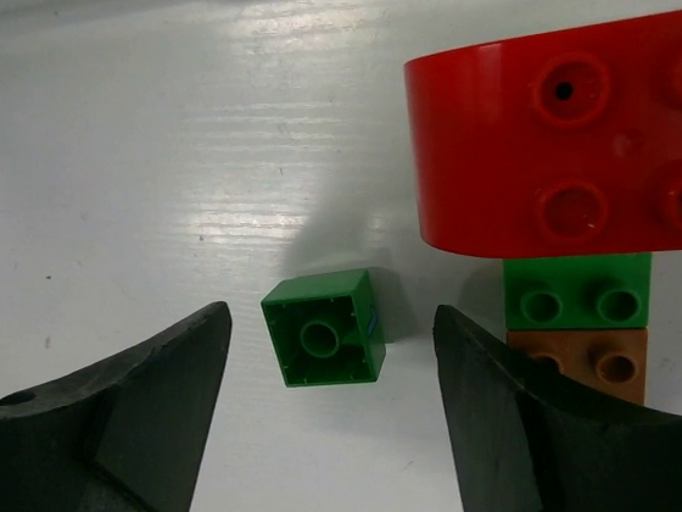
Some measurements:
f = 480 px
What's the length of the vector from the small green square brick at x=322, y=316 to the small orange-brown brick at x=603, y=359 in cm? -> approx 8.0 cm
